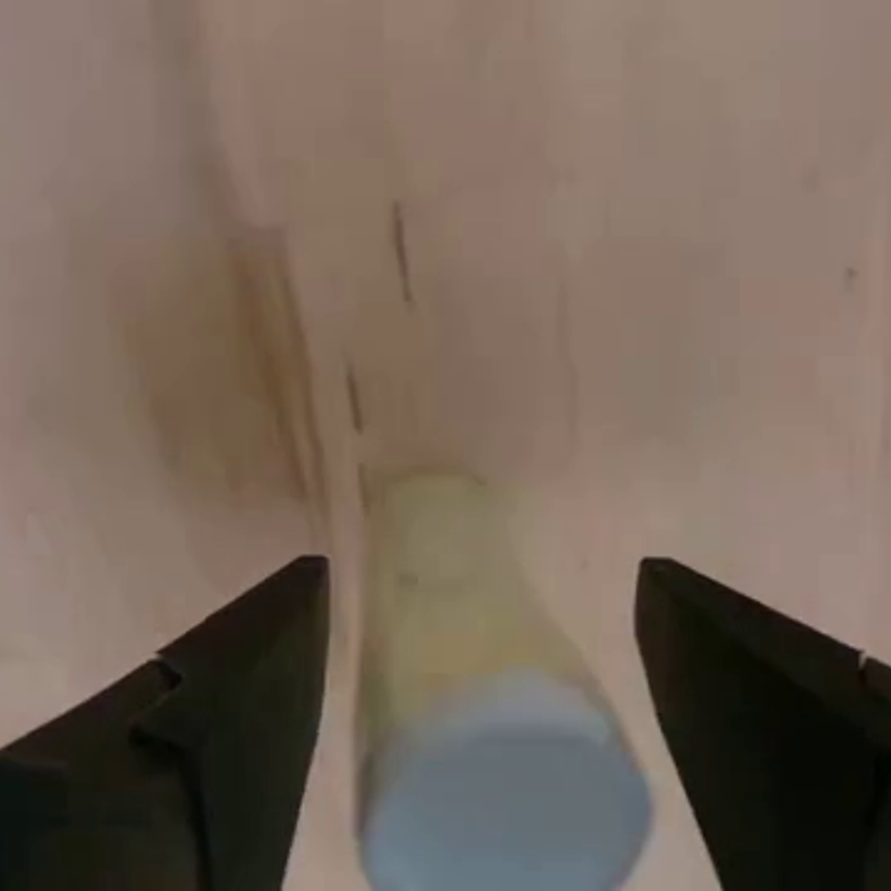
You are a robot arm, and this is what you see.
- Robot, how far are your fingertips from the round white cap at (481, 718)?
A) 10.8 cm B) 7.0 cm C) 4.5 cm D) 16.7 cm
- C
